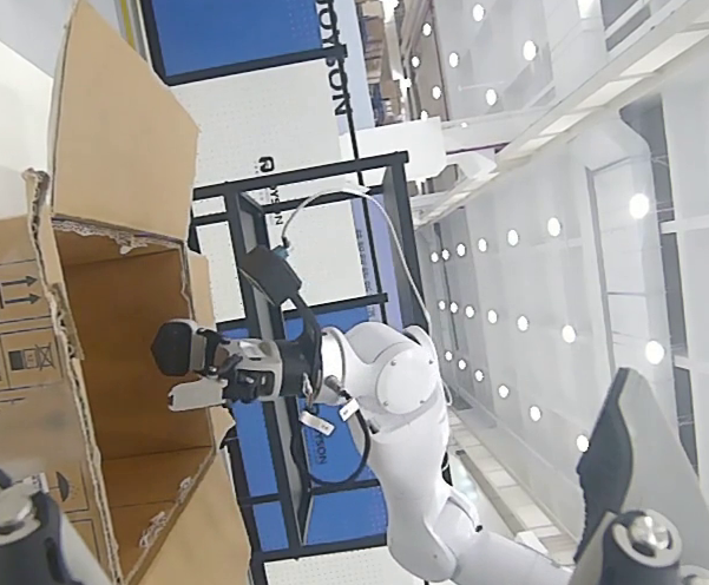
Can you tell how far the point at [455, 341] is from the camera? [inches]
273.8 inches
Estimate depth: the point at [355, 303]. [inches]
128.4 inches
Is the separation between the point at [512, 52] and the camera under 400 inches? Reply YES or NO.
YES
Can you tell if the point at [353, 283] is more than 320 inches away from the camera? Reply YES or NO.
NO
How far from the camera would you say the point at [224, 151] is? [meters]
3.240 meters
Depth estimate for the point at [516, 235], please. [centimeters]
663.5 centimeters
